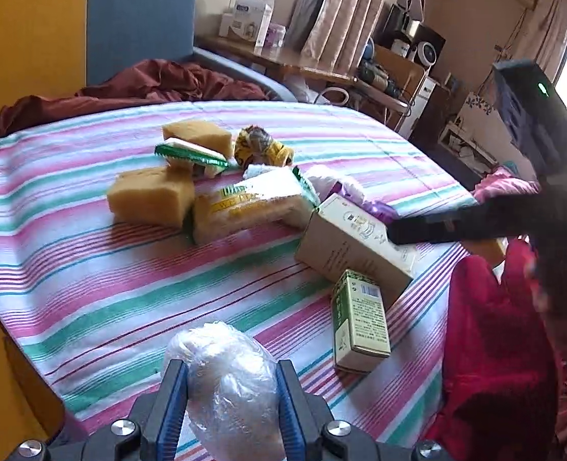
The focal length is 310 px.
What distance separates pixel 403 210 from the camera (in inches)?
17.87

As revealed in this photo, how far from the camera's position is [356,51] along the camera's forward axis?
1623 mm

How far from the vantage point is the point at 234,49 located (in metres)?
1.06

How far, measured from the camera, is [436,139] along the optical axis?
8.478 ft

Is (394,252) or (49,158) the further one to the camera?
(49,158)

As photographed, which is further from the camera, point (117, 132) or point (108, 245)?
point (117, 132)

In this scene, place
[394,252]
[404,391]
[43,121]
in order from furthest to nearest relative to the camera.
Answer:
[43,121], [394,252], [404,391]

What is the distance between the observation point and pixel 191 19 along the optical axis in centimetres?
87.2

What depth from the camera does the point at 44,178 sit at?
0.824 feet

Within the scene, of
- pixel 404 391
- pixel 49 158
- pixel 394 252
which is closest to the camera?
pixel 404 391

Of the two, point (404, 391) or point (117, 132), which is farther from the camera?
point (117, 132)

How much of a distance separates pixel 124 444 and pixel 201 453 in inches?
3.93

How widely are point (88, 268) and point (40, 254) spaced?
4.9 cm

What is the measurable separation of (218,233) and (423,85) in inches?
93.89

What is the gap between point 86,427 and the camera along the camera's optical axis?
4.72 inches

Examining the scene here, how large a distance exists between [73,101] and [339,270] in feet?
1.46

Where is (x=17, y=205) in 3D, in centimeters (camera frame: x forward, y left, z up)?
(22.0, 24.9, 3.7)

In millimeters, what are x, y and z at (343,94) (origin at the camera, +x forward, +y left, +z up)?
(1225, -267, 577)

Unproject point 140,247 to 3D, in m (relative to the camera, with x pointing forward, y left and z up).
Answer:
(0.228, 0.111, -0.011)

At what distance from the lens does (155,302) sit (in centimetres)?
19.4

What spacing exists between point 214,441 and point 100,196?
0.25 metres

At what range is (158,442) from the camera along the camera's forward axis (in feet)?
0.20

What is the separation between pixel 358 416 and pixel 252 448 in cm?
11.8
